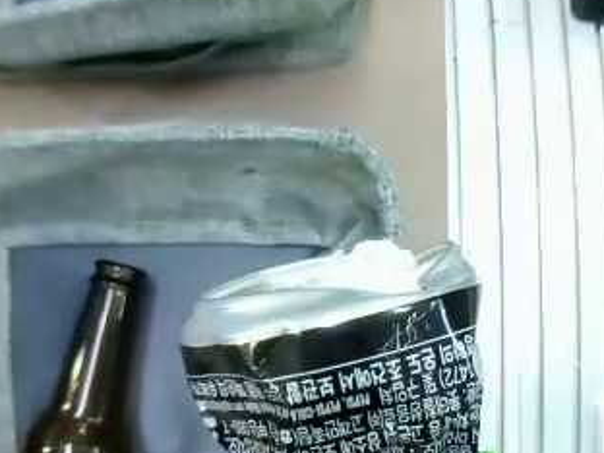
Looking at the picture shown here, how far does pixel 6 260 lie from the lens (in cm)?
34.7

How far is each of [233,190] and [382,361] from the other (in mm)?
242

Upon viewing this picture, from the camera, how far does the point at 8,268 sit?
347 mm

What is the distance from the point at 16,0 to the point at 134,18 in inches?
4.69

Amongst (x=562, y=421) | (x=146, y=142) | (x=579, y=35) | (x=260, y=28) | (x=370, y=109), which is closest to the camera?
(x=146, y=142)

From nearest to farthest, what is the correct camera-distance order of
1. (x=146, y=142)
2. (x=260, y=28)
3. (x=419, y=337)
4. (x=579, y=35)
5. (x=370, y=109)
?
1. (x=419, y=337)
2. (x=146, y=142)
3. (x=260, y=28)
4. (x=370, y=109)
5. (x=579, y=35)

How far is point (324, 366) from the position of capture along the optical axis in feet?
0.352

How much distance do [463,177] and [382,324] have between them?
1.344ft

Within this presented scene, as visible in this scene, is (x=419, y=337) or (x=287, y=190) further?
(x=287, y=190)

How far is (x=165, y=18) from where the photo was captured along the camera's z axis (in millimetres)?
295

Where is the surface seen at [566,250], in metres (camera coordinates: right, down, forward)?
(0.193, 0.015, 0.491)

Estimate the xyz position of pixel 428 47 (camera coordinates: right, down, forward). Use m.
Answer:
(0.067, -0.099, 0.372)

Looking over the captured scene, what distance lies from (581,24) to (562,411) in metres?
0.305

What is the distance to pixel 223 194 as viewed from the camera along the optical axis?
34.3 centimetres

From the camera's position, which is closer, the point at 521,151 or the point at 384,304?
the point at 384,304

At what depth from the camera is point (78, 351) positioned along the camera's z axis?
316 millimetres

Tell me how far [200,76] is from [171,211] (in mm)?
76

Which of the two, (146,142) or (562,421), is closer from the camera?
(146,142)

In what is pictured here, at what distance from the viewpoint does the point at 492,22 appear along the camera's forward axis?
1.707 ft

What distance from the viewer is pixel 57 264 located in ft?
1.147

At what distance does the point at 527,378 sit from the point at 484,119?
0.634 feet

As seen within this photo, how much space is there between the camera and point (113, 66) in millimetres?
361

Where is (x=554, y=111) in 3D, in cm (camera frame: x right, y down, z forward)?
(19.0, -9.2, 50.8)
